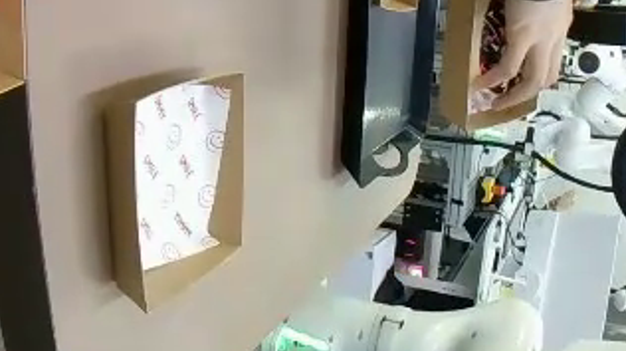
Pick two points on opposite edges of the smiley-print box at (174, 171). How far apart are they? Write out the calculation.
True size: about 15.4 cm
Endpoints: (174, 80), (174, 294)
Size in pixels = 294 - 80 = 214 px
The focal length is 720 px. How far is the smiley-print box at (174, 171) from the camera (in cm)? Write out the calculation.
Depth = focal length * true size / size in pixels = 720 * 15.4 / 214 = 51.8 cm
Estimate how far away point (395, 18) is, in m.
0.872
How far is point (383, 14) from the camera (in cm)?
81.3
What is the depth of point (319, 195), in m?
0.810
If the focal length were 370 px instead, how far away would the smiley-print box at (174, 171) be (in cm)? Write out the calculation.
Depth = focal length * true size / size in pixels = 370 * 15.4 / 214 = 26.6 cm
